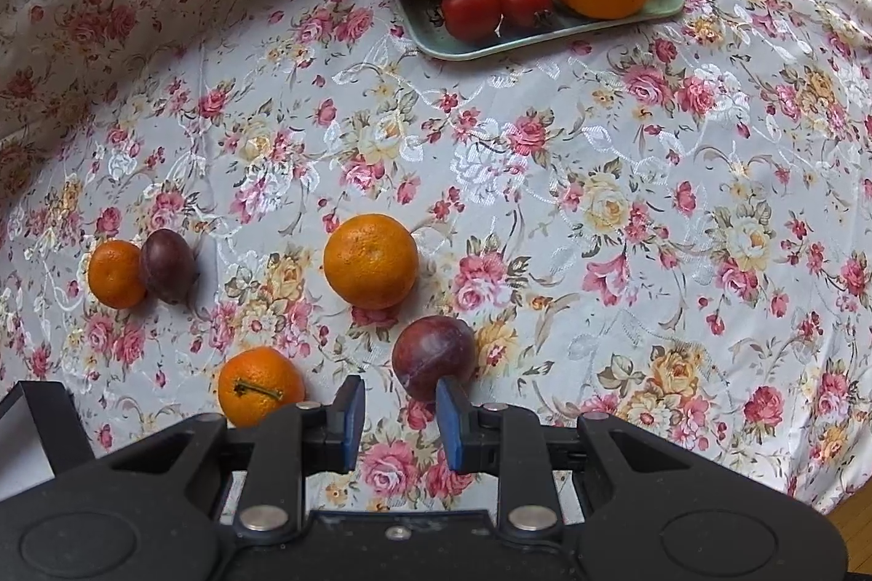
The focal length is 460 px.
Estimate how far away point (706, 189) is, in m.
0.195
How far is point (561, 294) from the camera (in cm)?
20.2
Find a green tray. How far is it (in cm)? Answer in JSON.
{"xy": [543, 34], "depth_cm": 21.8}
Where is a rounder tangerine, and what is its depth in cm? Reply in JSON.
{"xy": [370, 261], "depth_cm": 18.9}
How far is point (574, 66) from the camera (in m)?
0.222
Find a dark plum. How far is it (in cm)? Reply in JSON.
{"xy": [433, 356], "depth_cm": 17.9}
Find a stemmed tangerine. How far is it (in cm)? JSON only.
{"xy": [260, 386], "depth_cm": 18.8}
